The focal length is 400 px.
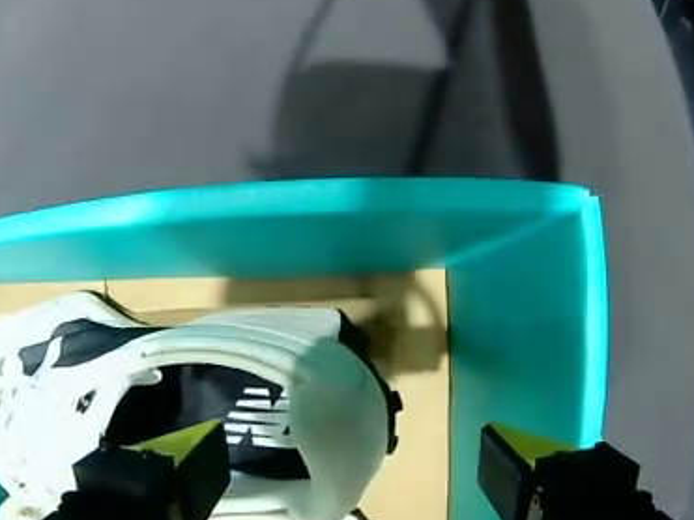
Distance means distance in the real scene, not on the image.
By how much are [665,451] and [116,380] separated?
1.341 feet

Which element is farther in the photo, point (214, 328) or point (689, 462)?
point (689, 462)

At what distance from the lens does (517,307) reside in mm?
144

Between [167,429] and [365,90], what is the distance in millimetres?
228

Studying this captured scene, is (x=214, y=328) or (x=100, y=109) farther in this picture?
(x=100, y=109)

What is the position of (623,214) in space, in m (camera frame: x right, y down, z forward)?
(0.209, -0.038, 0.247)

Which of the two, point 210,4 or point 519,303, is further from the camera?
point 210,4

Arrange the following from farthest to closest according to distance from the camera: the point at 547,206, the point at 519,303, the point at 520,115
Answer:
1. the point at 520,115
2. the point at 519,303
3. the point at 547,206

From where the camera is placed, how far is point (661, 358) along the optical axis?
24.3cm

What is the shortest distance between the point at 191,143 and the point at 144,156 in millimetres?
34

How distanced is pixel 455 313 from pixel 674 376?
0.757 ft

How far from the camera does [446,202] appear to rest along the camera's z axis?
0.096 metres

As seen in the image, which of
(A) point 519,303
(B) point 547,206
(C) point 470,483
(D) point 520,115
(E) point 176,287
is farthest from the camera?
(D) point 520,115

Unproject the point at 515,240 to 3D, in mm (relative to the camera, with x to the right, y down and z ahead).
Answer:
(64, -8, 143)

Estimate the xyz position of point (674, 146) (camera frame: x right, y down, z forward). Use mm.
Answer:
(291, -109, 256)

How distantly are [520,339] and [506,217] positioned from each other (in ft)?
0.193

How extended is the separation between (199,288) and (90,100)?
0.556 feet

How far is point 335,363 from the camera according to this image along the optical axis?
0.143 m

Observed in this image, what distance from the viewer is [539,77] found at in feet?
0.816

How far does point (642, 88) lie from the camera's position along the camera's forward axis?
257 millimetres

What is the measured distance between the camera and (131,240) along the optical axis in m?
0.110

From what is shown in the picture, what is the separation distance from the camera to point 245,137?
23.4 cm

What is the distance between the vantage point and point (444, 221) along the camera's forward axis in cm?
10.8
